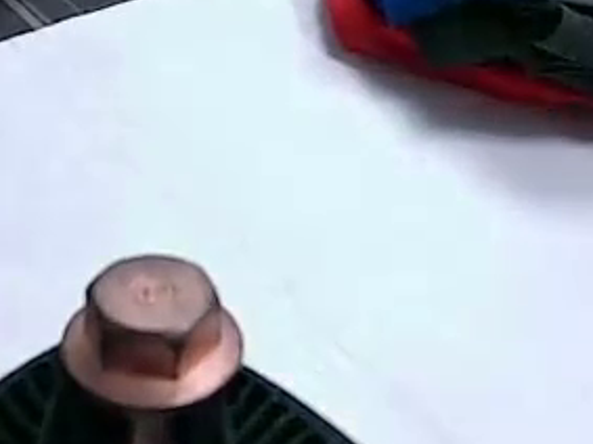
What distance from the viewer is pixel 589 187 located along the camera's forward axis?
1.459ft

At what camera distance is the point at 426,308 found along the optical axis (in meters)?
0.371

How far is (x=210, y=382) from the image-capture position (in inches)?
4.70

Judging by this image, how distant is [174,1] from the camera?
539 millimetres

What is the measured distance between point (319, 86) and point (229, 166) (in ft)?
0.269

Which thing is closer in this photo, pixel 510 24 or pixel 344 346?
pixel 344 346

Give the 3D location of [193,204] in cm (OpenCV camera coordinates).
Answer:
(-4.4, -0.8, 40.8)

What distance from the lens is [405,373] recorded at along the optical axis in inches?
13.61

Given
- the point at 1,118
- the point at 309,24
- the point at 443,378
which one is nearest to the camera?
the point at 443,378

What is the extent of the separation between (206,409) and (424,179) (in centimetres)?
32.5

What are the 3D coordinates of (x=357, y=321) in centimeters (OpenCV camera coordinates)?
(2.3, 3.8, 36.2)

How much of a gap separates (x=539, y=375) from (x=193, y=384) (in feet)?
0.844

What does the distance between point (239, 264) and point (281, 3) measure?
0.221 meters

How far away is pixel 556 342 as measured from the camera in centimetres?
36.7

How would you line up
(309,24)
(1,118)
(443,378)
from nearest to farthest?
(443,378), (1,118), (309,24)

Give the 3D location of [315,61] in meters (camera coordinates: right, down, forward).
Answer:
(0.010, -0.085, 0.504)

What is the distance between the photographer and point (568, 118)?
486mm

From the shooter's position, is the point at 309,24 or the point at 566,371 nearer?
the point at 566,371

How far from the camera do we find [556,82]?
468 mm

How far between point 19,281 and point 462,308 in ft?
0.564

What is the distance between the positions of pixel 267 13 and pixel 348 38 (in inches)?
2.23

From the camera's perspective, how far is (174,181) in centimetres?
41.8

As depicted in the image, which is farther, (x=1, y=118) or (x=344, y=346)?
(x=1, y=118)
